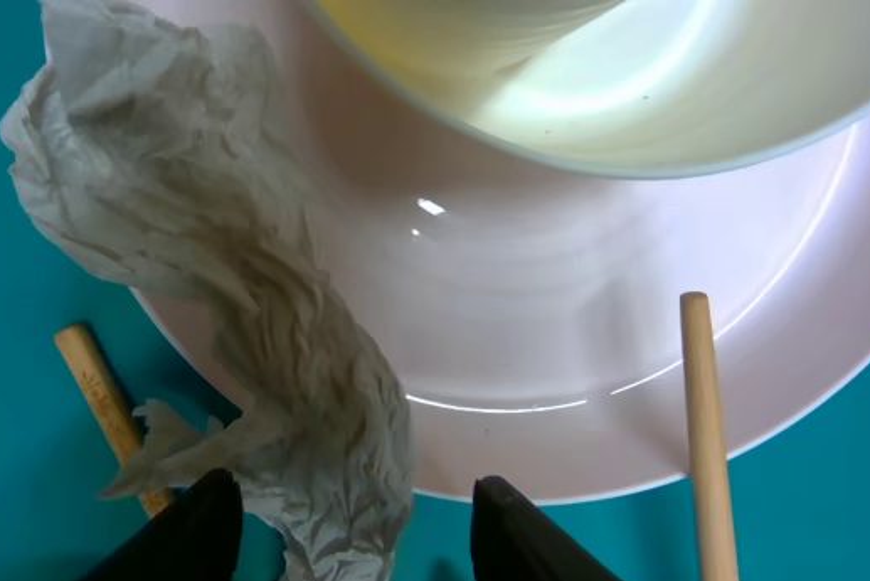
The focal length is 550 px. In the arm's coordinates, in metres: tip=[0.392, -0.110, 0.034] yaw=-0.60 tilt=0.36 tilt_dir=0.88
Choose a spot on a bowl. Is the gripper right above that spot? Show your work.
Bowl: pixel (687, 86)
Spot straight below the gripper: (351, 487)
Error right in the picture ~ 0.073 m
Error up in the picture ~ 0.080 m
Picture right, in the arm's axes = (cos(yaw), sin(yaw)) = (cos(-0.60), sin(-0.60)) = (0.825, -0.565)
Picture up, in the arm's axes = (-sin(yaw), cos(yaw)) = (0.565, 0.825)
Move = error right * picture right + error up * picture up = 0.073 * (0.825, -0.565) + 0.080 * (0.565, 0.825) = (0.105, 0.025) m
Goal = tip + move = (0.392, -0.110) + (0.105, 0.025) = (0.497, -0.085) m
Distance to move = sqrt(0.105**2 + 0.025**2) = 0.108 m
Lined up (within 0.02 m)? 0.108 >= 0.02, so no
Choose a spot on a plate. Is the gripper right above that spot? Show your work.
Plate: pixel (512, 266)
Spot straight below the gripper: (351, 487)
Error right in the picture ~ 0.036 m
Error up in the picture ~ 0.040 m
Picture right, in the arm's axes = (cos(yaw), sin(yaw)) = (cos(-0.60), sin(-0.60)) = (0.825, -0.565)
Picture up, in the arm's axes = (-sin(yaw), cos(yaw)) = (0.565, 0.825)
Move = error right * picture right + error up * picture up = 0.036 * (0.825, -0.565) + 0.040 * (0.565, 0.825) = (0.052, 0.013) m
Goal = tip + move = (0.392, -0.110) + (0.052, 0.013) = (0.444, -0.097) m
Distance to move = sqrt(0.052**2 + 0.013**2) = 0.054 m
Lined up (within 0.02 m)? 0.054 >= 0.02, so no
